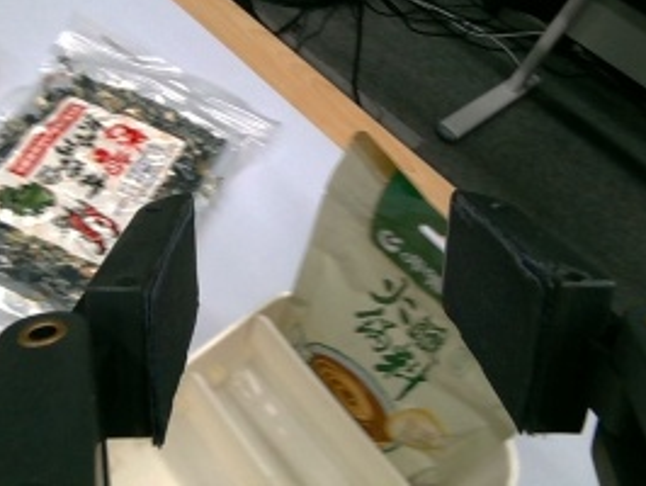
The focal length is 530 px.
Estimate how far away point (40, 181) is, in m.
0.353
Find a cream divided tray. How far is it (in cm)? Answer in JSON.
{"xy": [263, 431], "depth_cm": 30.3}
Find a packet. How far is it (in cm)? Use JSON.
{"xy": [365, 321], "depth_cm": 26.6}
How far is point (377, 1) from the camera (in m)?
1.856
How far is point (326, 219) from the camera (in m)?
0.263
